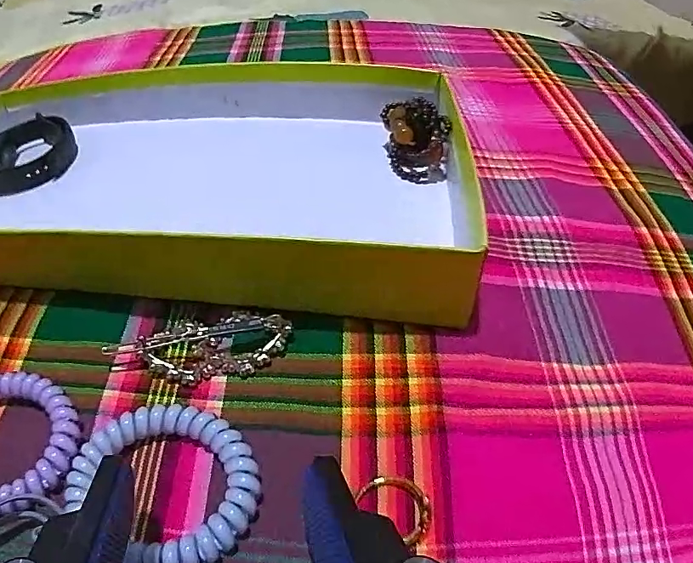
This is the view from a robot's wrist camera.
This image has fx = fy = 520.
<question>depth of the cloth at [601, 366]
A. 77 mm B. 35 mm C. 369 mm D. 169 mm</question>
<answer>D.</answer>
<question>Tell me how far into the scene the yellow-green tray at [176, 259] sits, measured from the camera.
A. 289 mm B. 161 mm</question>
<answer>B.</answer>
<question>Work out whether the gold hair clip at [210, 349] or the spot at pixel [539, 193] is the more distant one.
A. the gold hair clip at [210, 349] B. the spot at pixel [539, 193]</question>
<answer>B.</answer>
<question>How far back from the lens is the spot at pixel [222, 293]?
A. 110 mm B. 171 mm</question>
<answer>B.</answer>
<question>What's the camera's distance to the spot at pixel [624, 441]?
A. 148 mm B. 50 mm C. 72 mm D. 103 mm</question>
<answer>A.</answer>
